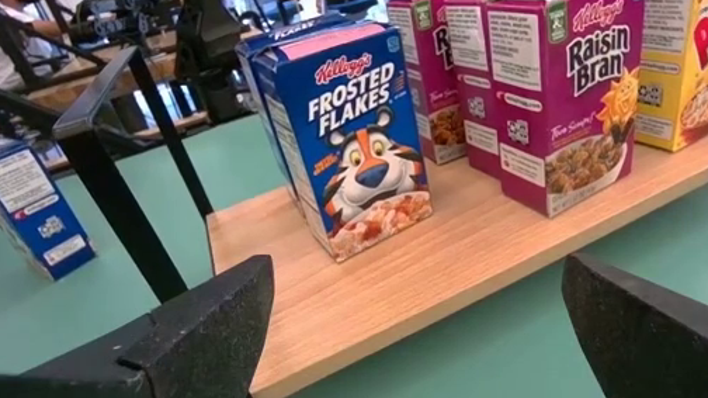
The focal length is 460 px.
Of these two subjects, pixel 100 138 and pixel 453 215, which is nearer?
pixel 100 138

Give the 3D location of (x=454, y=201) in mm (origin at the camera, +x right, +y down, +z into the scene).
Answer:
(67, 2, 298)

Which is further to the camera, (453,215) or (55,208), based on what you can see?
(55,208)

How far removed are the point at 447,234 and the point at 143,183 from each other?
415mm

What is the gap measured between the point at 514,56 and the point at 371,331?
0.512 ft

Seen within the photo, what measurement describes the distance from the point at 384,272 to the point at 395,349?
0.05 m

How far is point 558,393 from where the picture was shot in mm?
216

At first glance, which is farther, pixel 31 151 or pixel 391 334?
pixel 31 151

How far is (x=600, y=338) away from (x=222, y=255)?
0.26 meters

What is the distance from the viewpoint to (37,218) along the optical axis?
425 mm

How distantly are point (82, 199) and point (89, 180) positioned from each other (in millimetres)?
489

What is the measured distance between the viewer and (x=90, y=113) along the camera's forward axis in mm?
154

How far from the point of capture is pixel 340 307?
240 millimetres

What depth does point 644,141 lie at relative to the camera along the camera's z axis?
297 millimetres

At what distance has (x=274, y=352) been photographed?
224 mm

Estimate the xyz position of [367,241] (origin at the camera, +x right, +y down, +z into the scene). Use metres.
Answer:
(0.009, 0.026, 0.277)

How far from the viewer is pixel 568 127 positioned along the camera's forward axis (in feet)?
0.77

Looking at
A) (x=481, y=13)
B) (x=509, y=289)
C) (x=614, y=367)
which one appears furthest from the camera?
(x=509, y=289)

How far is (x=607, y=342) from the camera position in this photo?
86 mm

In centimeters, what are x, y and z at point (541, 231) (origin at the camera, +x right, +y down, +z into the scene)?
(10.7, 1.8, 25.2)

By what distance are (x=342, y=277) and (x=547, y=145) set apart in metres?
0.13

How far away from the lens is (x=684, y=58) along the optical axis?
9.78 inches

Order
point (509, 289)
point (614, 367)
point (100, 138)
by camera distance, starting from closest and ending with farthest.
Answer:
1. point (614, 367)
2. point (100, 138)
3. point (509, 289)
